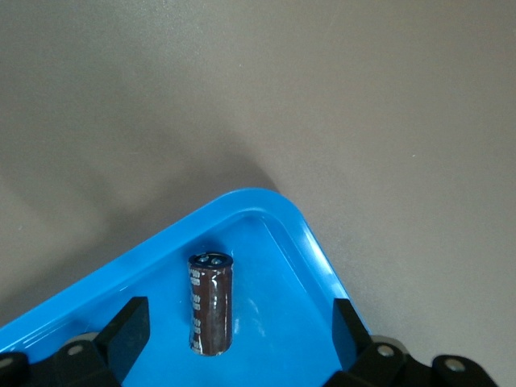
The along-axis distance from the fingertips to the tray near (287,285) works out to 6 cm.
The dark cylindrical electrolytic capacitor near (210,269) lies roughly 4 cm from the fingertips.
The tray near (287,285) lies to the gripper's right.
